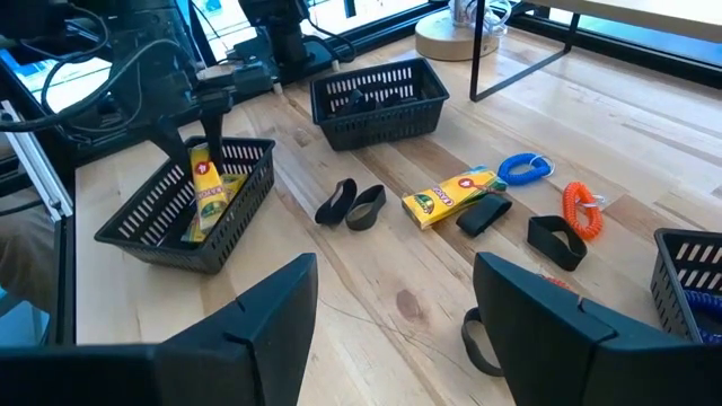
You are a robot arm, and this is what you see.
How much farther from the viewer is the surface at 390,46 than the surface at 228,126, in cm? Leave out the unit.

11.9

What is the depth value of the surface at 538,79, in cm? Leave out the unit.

51.0

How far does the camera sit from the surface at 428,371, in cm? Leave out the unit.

25.7

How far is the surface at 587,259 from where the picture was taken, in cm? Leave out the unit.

30.3

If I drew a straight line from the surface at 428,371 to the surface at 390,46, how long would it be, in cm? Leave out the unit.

56.1

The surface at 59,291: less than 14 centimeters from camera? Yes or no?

No.

